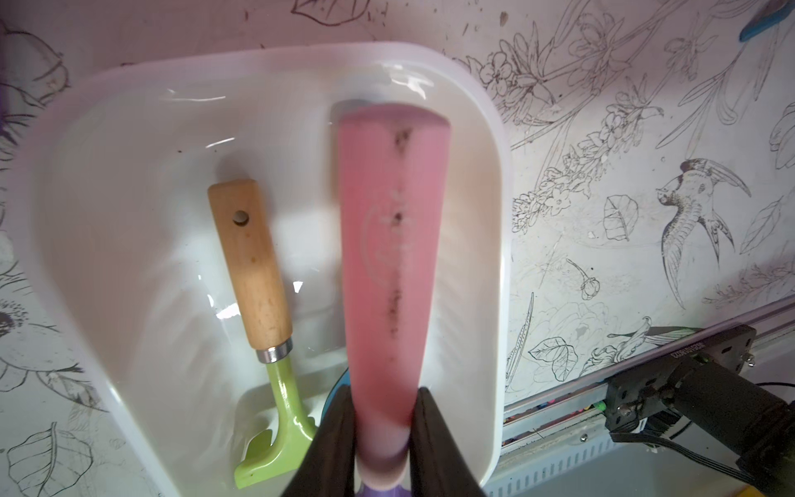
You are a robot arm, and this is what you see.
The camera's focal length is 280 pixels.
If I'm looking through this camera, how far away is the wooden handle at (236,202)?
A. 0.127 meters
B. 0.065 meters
A
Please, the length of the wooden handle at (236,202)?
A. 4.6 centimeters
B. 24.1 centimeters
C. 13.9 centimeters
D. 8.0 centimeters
D
